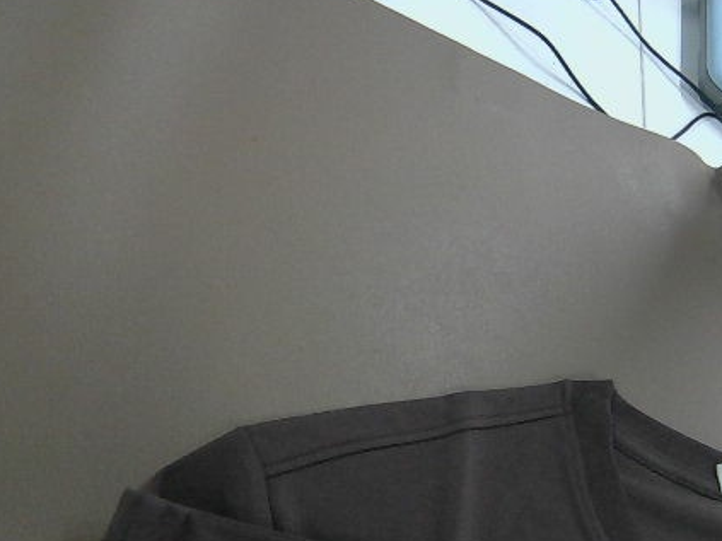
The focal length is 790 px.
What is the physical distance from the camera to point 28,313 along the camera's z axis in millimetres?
251

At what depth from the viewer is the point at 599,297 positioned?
355 mm

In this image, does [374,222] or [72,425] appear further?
[374,222]

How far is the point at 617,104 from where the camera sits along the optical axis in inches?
24.74

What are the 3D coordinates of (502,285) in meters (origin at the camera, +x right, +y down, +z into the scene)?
(0.060, 0.007, 0.335)

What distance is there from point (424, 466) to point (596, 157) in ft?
0.673

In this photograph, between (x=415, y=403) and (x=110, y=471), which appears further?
(x=415, y=403)

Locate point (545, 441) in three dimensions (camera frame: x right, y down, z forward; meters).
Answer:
(0.071, 0.066, 0.304)

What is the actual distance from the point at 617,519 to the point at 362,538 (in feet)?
0.350

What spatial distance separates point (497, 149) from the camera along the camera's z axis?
377mm

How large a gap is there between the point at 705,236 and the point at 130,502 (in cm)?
31.3

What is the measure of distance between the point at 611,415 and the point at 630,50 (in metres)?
0.451

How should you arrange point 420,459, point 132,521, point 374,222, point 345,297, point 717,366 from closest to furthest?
point 132,521 < point 420,459 < point 345,297 < point 374,222 < point 717,366

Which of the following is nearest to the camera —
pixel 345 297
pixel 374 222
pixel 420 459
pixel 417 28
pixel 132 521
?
pixel 132 521

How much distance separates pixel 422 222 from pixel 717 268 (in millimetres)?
170

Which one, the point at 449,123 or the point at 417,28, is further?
the point at 417,28

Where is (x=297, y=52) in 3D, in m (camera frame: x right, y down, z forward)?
(-0.028, -0.097, 0.355)

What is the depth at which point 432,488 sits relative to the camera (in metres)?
0.274

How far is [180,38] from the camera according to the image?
1.088 ft

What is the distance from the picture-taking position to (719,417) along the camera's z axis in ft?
1.140

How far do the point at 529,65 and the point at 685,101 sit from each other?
161 mm

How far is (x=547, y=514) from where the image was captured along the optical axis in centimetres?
28.7

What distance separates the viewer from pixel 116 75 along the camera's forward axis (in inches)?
12.20
